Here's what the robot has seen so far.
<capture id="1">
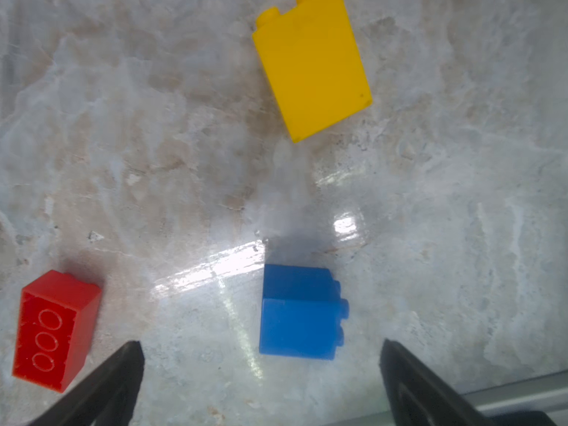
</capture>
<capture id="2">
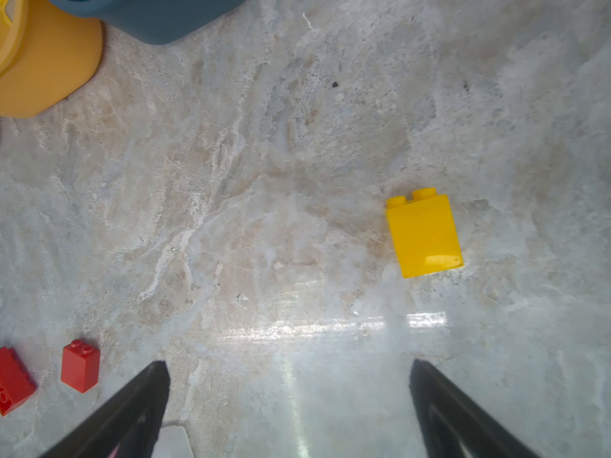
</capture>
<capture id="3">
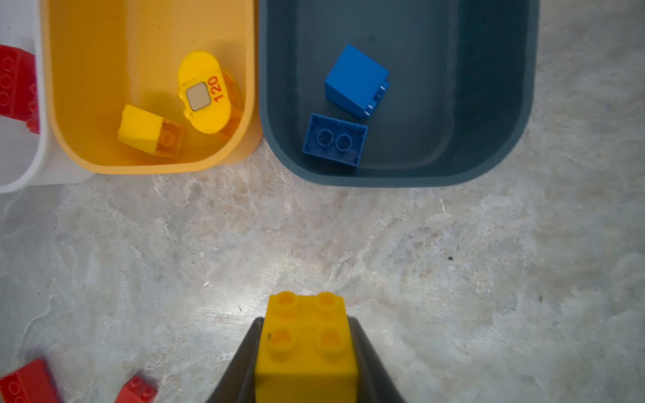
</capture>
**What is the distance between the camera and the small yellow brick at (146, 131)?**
Estimated at 196 mm.

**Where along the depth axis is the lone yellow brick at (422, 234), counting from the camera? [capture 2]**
About 146 mm from the camera.

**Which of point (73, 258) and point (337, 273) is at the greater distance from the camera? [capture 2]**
point (73, 258)

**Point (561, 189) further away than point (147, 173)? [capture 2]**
no

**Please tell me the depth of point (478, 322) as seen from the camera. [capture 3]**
200 mm, roughly.

